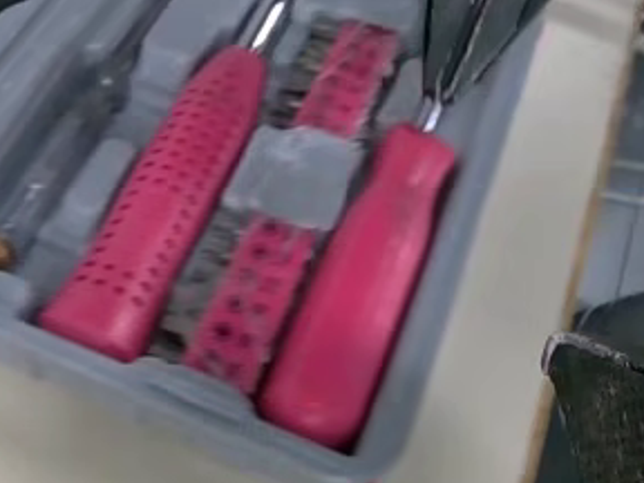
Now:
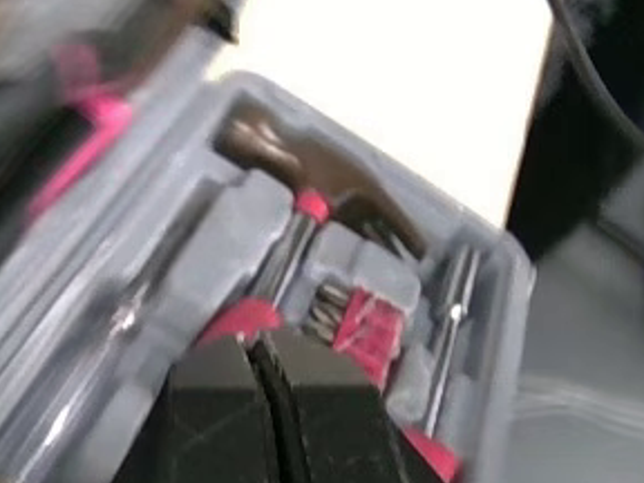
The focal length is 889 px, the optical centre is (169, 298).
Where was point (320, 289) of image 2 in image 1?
[312, 28]
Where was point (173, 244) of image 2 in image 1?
[149, 14]
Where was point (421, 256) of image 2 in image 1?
out of view
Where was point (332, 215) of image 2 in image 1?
out of view
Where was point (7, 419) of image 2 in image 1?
out of view
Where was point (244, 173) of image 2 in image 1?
out of view
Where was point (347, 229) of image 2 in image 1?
out of view
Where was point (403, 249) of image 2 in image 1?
out of view
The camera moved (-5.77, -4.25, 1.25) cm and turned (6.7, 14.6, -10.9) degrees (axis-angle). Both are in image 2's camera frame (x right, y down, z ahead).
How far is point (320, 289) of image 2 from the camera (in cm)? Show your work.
Match in image 1: (312, 28)
Lens distortion: small
With the camera's turn undone = (312, 28) rotated by (-6.7, -14.6, 10.9) degrees = (121, 150)
Disparity in x = 121 − 320 = -199 px
Pixels from centre = 121 − 169 = -48 px
Depth = (focal length × move right − pixels from centre × move ahead) / disparity = (889 × (-5.77) − (-48) × 1.25) / (-199) = (-5129.53 − (-60)) / (-199) = -5069.53 / (-199) = 25.5 cm
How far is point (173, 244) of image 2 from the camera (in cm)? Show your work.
Match in image 1: (149, 14)
Lens distortion: small
With the camera's turn undone = (149, 14) rotated by (-6.7, -14.6, 10.9) degrees = (-33, 98)
Disparity in x = -33 − 173 = -206 px
Pixels from centre = -33 − 169 = -202 px
Depth = (focal length × move right − pixels from centre × move ahead) / disparity = (889 × (-5.77) − (-202) × 1.25) / (-206) = (-5129.53 − (-252.5)) / (-206) = -4877.03 / (-206) = 23.7 cm
